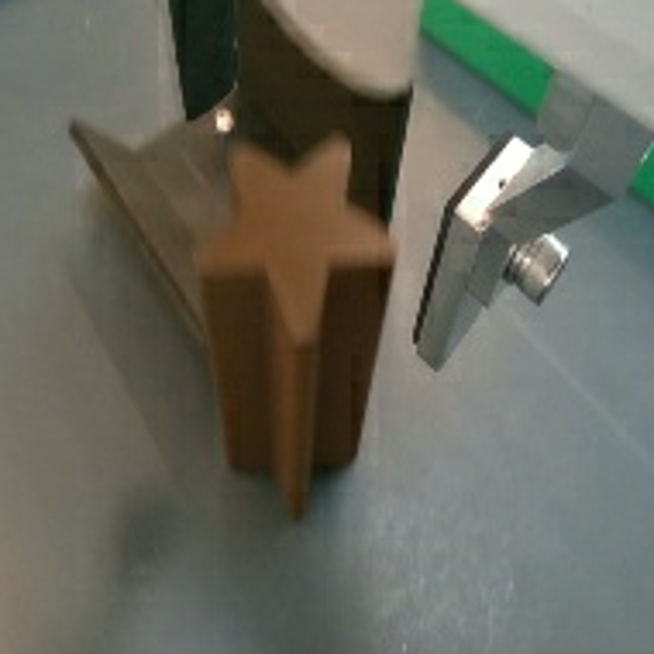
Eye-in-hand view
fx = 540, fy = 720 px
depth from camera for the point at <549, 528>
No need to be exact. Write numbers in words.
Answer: two hundred eighteen millimetres
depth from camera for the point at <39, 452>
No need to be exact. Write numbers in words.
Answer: two hundred sixteen millimetres
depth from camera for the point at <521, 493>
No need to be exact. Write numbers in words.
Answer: two hundred twenty-four millimetres
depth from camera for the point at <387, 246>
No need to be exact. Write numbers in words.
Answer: one hundred forty-two millimetres
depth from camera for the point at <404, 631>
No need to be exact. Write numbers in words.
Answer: one hundred ninety-eight millimetres
